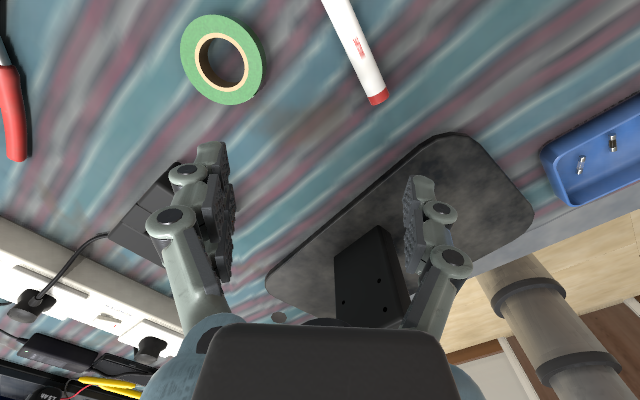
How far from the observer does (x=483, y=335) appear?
2087mm

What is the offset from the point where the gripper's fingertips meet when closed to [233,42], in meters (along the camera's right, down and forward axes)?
(-0.064, -0.109, 0.045)

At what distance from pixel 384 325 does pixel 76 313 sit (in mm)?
446

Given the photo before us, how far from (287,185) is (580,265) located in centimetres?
210.5

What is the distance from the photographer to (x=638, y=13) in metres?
0.194

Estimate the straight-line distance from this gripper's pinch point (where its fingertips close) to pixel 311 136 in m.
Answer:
0.122

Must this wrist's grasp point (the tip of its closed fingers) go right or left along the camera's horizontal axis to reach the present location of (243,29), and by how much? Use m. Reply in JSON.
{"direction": "left", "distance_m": 0.055}

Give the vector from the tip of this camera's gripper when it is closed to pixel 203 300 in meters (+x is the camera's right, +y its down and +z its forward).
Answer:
(-0.029, 0.034, -0.080)

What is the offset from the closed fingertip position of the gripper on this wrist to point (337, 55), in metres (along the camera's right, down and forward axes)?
(0.015, -0.111, 0.067)

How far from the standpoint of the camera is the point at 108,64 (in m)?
0.218

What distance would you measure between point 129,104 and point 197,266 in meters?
0.244

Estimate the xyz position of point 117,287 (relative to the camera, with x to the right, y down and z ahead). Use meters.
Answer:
(-0.290, 0.125, 0.369)

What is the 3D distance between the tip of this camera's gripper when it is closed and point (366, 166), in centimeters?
14.0

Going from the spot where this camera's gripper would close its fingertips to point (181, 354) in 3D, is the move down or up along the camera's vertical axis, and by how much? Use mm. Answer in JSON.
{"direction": "down", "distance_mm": 39}

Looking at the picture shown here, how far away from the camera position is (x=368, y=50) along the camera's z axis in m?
0.197

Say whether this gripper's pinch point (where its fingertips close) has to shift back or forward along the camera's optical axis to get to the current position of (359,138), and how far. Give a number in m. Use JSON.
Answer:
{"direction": "forward", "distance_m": 0.109}

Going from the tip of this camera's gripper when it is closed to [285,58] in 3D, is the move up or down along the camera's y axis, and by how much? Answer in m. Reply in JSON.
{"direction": "up", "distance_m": 0.110}

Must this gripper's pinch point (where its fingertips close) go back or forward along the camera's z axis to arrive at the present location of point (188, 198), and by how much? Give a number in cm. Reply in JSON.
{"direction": "back", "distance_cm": 5.0}

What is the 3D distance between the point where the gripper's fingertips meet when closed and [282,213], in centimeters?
17.6

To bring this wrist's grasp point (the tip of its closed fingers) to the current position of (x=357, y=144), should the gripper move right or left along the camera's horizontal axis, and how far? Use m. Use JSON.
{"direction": "right", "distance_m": 0.038}
